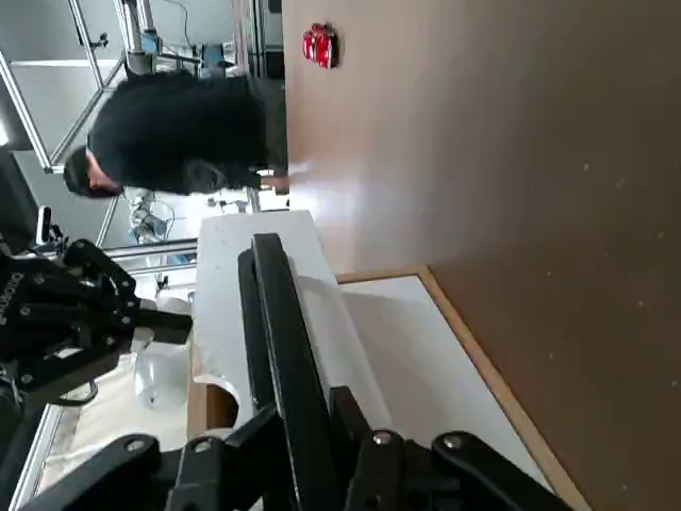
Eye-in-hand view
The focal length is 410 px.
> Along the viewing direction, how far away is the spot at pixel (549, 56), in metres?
0.209 m.
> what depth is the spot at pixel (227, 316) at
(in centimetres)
22.0 cm.
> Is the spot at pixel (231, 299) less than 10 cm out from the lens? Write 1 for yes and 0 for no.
0
